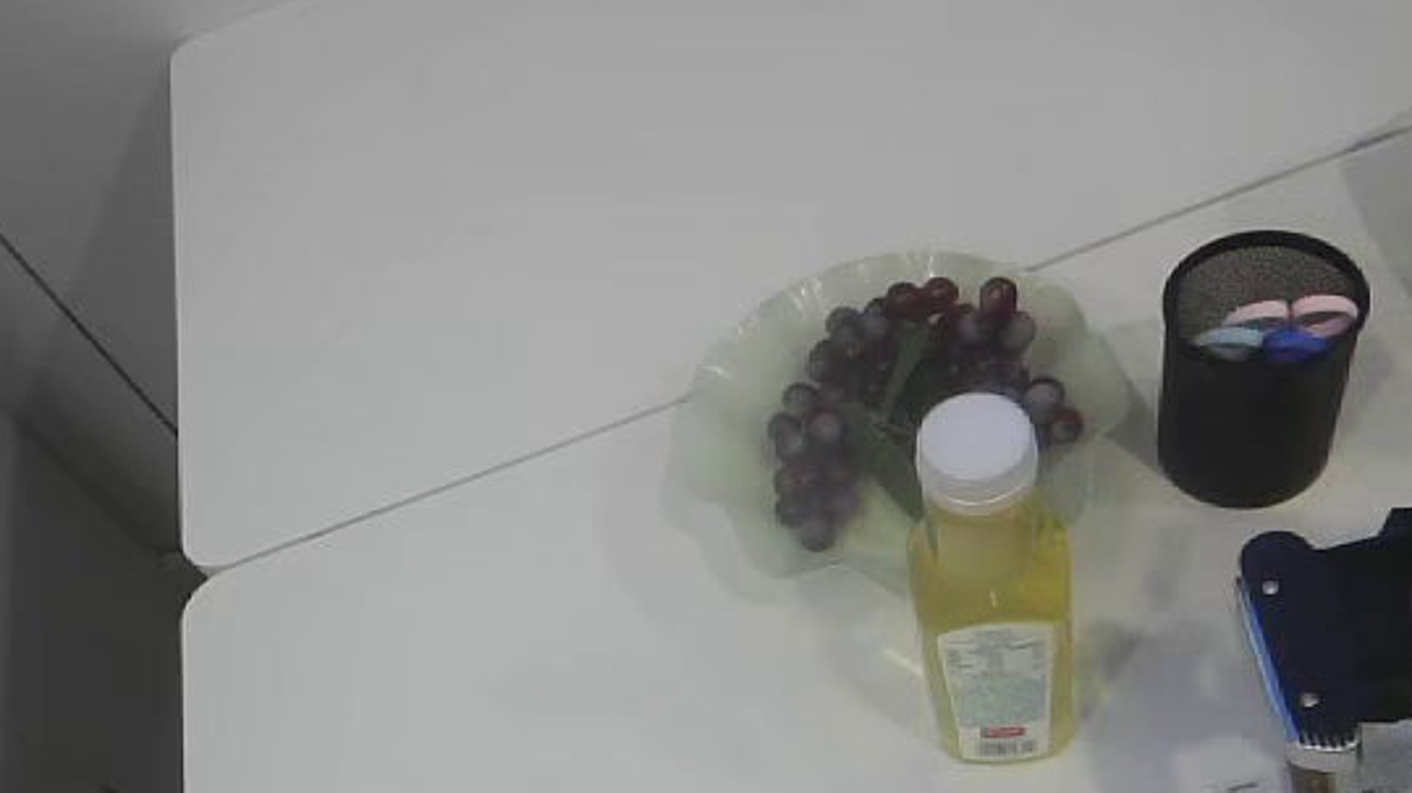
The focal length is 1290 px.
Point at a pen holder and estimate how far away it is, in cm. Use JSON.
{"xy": [1248, 427], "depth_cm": 57.6}
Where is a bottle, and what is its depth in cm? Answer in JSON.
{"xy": [991, 548], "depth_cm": 45.3}
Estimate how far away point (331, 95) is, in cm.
101.5
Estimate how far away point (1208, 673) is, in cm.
58.2
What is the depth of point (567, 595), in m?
0.69
